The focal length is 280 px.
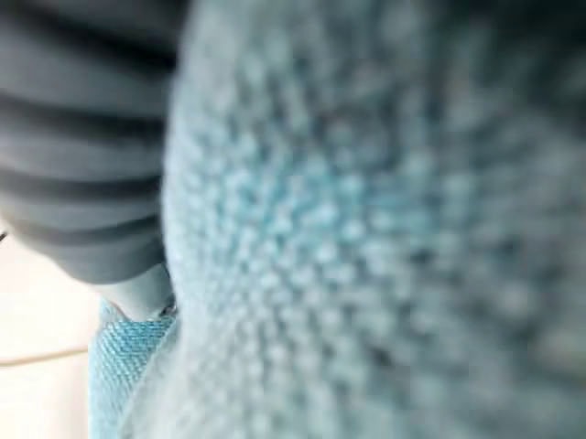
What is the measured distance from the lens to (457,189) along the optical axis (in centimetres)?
5.0

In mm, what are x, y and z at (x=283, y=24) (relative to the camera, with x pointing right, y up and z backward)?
(0, 36, -48)

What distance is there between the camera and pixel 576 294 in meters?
0.045

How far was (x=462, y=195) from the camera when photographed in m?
0.050

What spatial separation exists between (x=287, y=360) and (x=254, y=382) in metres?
0.012

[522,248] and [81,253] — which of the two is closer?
[522,248]

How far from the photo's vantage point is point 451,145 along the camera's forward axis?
5.0 cm

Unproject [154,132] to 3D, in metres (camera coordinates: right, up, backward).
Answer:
(-0.023, 0.018, -0.049)

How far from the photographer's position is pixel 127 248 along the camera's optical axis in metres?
0.079

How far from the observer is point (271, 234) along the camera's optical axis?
0.139 feet

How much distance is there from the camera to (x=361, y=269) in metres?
0.054

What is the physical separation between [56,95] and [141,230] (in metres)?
0.042

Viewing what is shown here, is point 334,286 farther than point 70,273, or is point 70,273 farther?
point 70,273

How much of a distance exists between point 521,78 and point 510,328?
0.043m

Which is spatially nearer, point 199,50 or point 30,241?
point 199,50

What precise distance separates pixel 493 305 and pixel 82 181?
79 mm

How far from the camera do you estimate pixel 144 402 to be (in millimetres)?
67

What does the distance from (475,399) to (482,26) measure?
0.205ft

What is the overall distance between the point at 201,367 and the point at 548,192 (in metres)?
0.068

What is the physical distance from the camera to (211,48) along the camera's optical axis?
0.049m

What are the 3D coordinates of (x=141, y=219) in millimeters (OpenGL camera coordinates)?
(-36, 3, -70)
